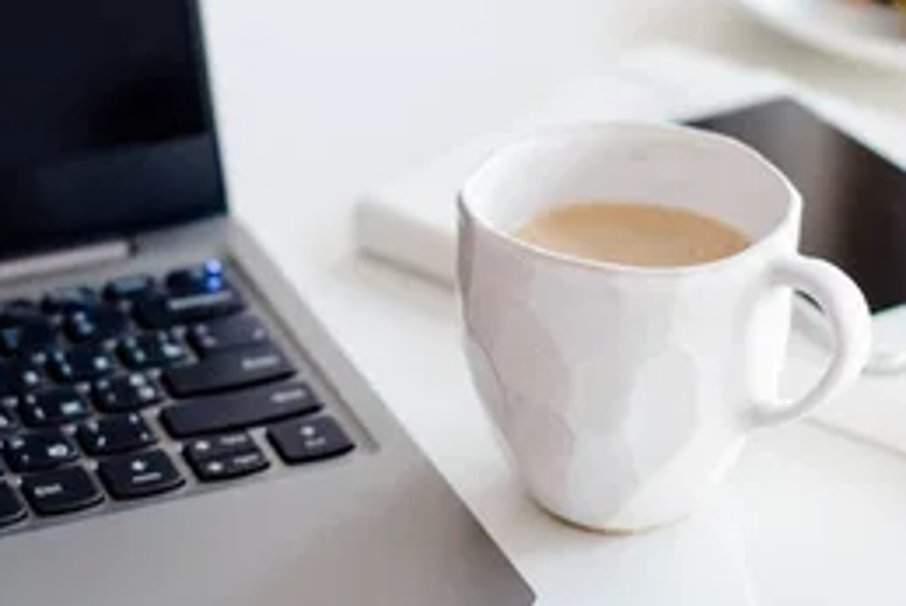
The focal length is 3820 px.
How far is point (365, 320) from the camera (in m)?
1.032
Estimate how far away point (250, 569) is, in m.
0.909
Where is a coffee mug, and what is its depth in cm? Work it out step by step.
Location: (638, 334)
Edge pixels: (638, 124), (638, 527)
Size in the image = 527 - 124 = 403 px
Actual size ~ 9.6 cm
Depth = focal length * actual size / size in the image = 3820 * 9.6 / 403 = 91.0 cm
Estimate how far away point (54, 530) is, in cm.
92.2
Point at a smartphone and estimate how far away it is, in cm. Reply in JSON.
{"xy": [904, 239], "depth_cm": 101.9}
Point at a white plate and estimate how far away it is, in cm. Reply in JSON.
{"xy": [872, 33], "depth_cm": 117.7}
